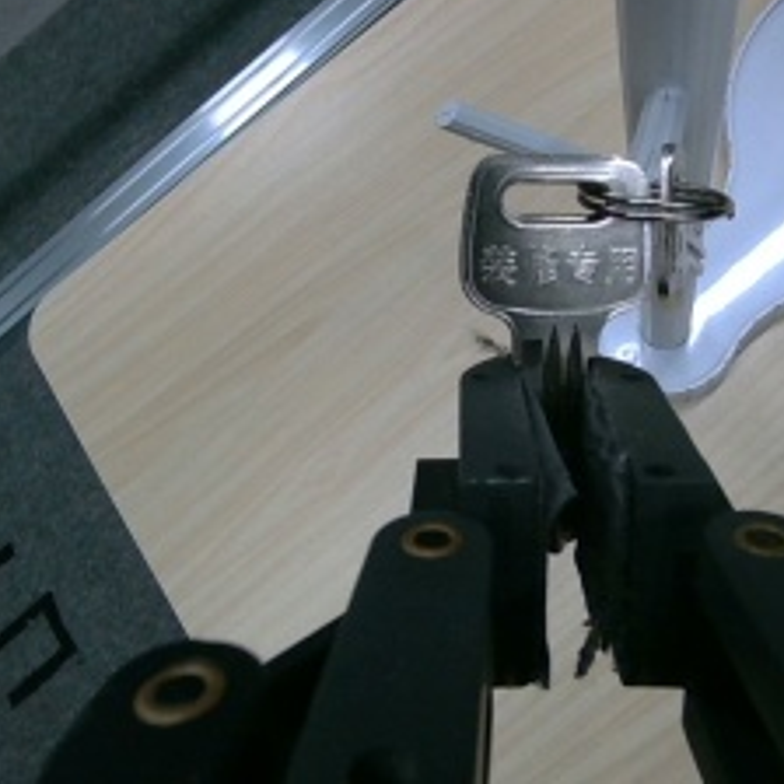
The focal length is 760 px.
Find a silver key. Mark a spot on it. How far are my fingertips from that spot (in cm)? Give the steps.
Where the fingertips would meet: pixel (555, 415), depth ≈ 11.4 cm
Silver key: pixel (547, 267), depth ≈ 11.3 cm
Forward = object depth − fingertip depth = 11.3 − 11.4 = -0.1 cm
Right of the fingertips ≈ -0.1 cm
Down from the fingertips ≈ -2.2 cm
Distance = √(forward² + right² + down²) = √((-0.1)² + (-0.1)² + (-2.2)²) = 2.2 cm
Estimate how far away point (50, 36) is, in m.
1.548
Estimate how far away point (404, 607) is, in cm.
6.3
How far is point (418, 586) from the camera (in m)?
0.066
